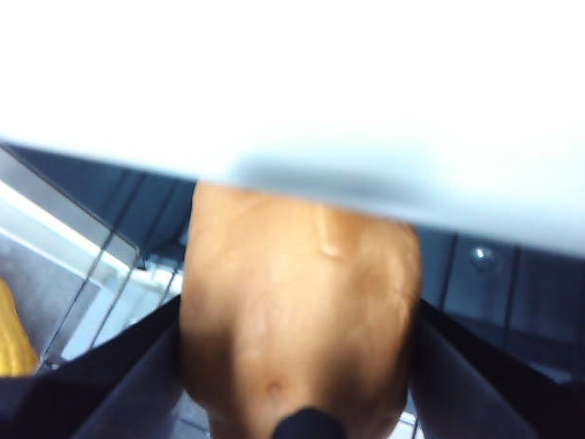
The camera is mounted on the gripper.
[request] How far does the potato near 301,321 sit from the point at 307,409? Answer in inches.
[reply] 0.6in.
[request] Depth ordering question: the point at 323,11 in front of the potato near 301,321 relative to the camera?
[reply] Yes.
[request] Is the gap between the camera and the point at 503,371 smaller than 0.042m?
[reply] No.
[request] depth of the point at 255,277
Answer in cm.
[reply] 8.6cm.
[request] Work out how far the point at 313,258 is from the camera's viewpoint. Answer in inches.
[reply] 3.3in.
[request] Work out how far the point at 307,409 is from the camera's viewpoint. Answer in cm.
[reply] 7.9cm.
